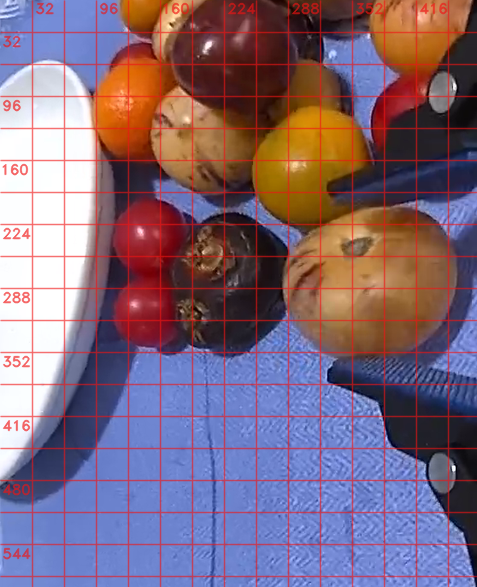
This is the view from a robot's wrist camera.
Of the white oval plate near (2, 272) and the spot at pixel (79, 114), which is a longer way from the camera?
Looks like the white oval plate near (2, 272).
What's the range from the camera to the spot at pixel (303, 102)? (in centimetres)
16 centimetres, roughly.
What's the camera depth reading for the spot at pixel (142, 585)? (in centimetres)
Approximately 19 centimetres.
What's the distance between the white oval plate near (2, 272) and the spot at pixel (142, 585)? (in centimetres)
~21 centimetres
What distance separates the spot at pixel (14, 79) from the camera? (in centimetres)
Maybe 30 centimetres.
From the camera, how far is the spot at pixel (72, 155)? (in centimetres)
Estimated at 28 centimetres.
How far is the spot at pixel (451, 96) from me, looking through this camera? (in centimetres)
7 centimetres.
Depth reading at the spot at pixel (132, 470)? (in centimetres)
Somewhere near 21 centimetres.
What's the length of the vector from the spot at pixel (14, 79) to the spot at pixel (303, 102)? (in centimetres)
I'd say 23 centimetres.
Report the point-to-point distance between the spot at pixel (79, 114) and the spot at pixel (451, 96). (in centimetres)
Looks like 24 centimetres.
